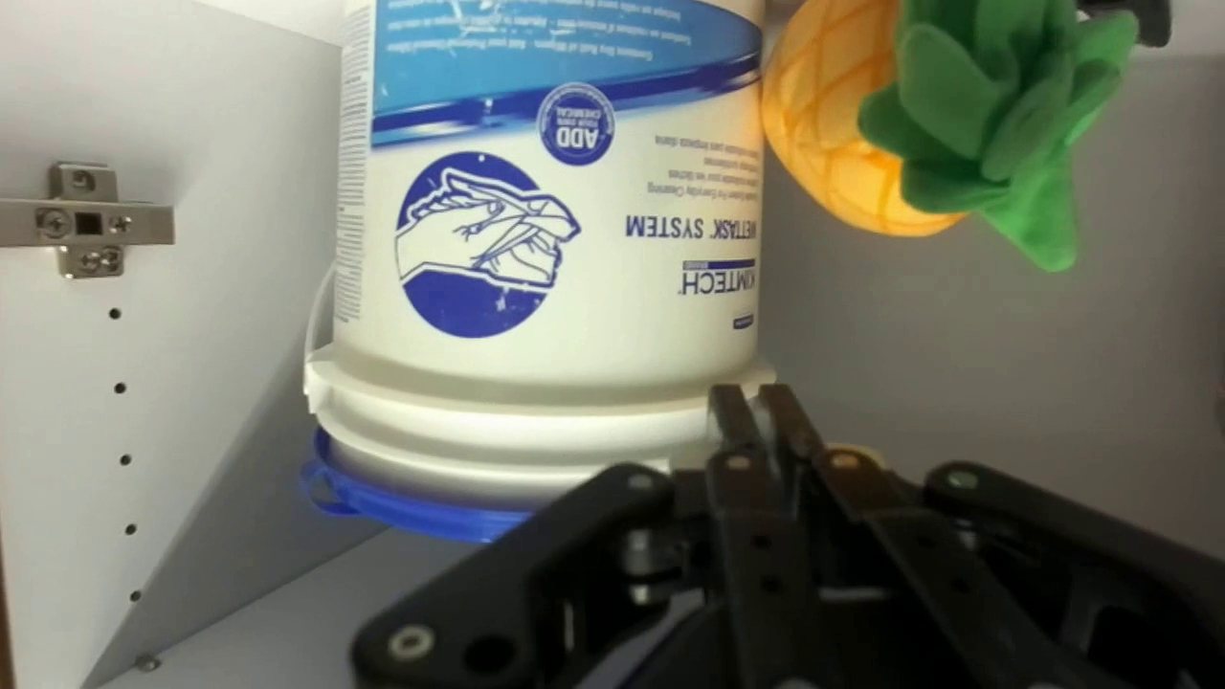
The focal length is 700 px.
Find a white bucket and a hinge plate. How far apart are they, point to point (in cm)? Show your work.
White bucket: pixel (550, 202), depth ≈ 20.9 cm
Hinge plate: pixel (78, 221), depth ≈ 25.9 cm
Gap in the image plane ≈ 17.9 cm
Depth gap = 25.9 - 20.9 = 5.0 cm
Distance = √(gap in the image plane² + depth gap²) = √(17.9² + 5.0²) = 18.6 cm
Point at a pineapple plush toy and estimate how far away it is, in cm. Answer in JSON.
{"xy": [933, 97], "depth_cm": 13.6}
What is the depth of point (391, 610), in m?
0.092
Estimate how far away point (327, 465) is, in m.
0.251
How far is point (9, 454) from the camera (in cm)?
25.5
